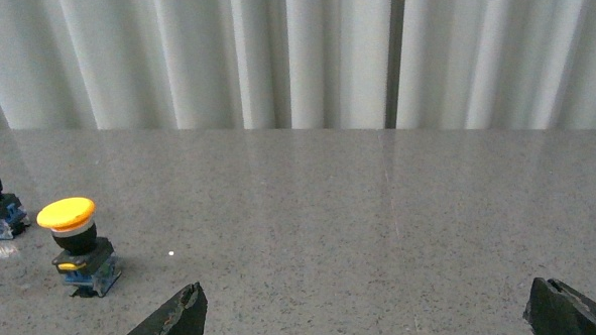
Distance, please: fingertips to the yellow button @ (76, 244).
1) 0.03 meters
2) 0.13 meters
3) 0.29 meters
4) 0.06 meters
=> 3) 0.29 meters
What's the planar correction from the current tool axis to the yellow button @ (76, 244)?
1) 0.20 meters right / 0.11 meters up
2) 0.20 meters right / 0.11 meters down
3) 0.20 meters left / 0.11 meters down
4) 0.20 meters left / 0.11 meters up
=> 3) 0.20 meters left / 0.11 meters down
